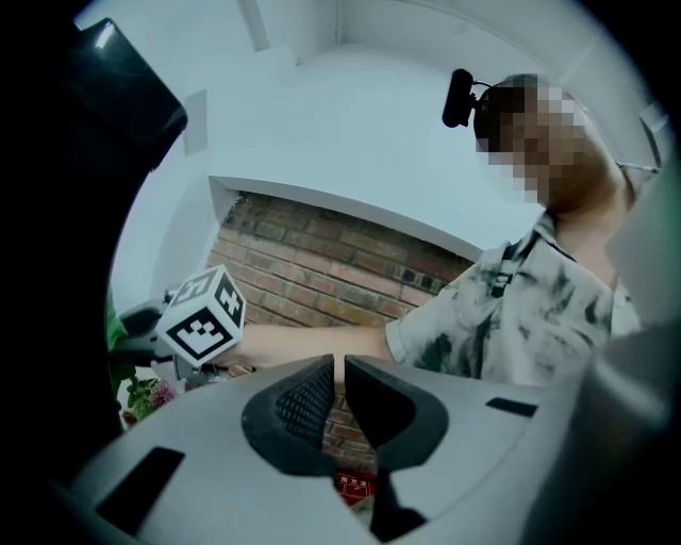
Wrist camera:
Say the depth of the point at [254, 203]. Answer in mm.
Maybe 555 mm.
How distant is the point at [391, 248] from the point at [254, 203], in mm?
Roughly 536 mm.
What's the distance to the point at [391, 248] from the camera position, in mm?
Estimated at 509 mm.
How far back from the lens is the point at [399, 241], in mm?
I'd say 510 mm.
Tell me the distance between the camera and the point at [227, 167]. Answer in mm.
Somewhere near 415 mm.
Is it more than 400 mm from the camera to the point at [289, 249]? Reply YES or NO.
YES.
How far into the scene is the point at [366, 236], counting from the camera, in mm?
Roughly 517 mm.
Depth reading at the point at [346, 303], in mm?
About 493 mm.
